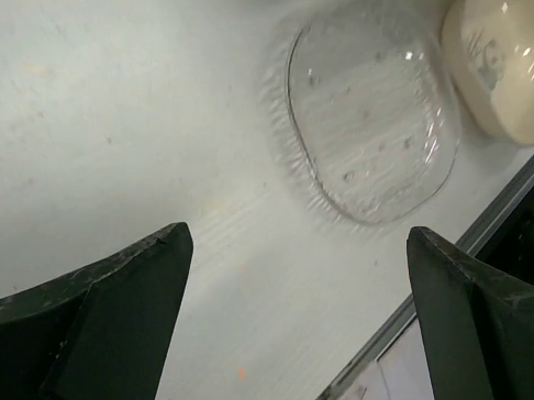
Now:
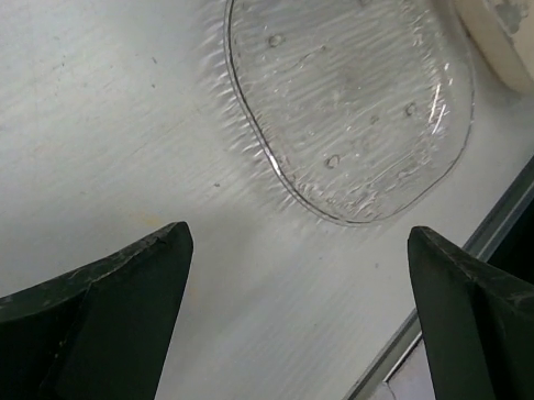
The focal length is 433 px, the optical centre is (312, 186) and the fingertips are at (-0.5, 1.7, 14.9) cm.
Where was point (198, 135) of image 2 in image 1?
[254, 145]
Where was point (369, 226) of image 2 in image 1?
[374, 229]
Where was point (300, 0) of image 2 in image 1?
[335, 52]
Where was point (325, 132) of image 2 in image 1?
[345, 153]
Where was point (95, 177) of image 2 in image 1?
[180, 170]
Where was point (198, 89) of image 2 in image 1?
[257, 111]
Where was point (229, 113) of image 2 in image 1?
[278, 132]
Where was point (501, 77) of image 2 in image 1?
[480, 124]
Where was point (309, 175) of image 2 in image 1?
[331, 184]
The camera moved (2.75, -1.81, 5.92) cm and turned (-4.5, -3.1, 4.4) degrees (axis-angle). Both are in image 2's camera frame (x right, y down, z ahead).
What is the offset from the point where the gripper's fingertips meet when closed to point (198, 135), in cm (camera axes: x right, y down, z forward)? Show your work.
In image 1: (254, 145)
Lens distortion: small
Without the rotation = (254, 145) rotated by (4.5, 3.1, -4.4) degrees = (273, 114)
Disparity in x = 273 − 198 = 75 px
Pixels from centre = 273 − 312 = -39 px
Depth = (focal length × move right − pixels from centre × move ahead) / disparity = (433 × 2.75 − (-39) × 5.92) / 75 = (1190.75 − (-230.88)) / 75 = 1421.63 / 75 = 19.0 cm
Right of the camera = (x − centre x) × depth / focal length = (198 − 312) × 19.0 / 433 = -5.0 cm
Down from the camera = (y − centre y) × depth / focal length = (135 − 186) × 19.0 / 433 = -2.2 cm
From the fingertips = (right, down, depth) − fingertips = (-5.0, -2.2, 19.0) − (-0.5, 1.7, 14.9) = (-4.5, -3.9, 4.1) cm
Between the fingers? no
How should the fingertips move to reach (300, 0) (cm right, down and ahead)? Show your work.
In image 1: (335, 52)
Lens distortion: small
Without the rotation = (335, 52) rotated by (4.5, 3.1, -4.4) degrees = (348, 11)
Disparity in x = 348 − 300 = 48 px
Pixels from centre = 348 − 312 = 36 px
Depth = (focal length × move right − pixels from centre × move ahead) / disparity = (433 × 2.75 − 36 × 5.92) / 48 = (1190.75 − 213.12) / 48 = 977.63 / 48 = 20.4 cm
Right of the camera = (x − centre x) × depth / focal length = (300 − 312) × 20.4 / 433 = -0.6 cm
Down from the camera = (y − centre y) × depth / focal length = (0 − 186) × 20.4 / 433 = -8.8 cm
From the fingertips = (right, down, depth) − fingertips = (-0.6, -8.8, 20.4) − (-0.5, 1.7, 14.9) = (-0.1, -10.5, 5.5) cm
Between the fingers? no
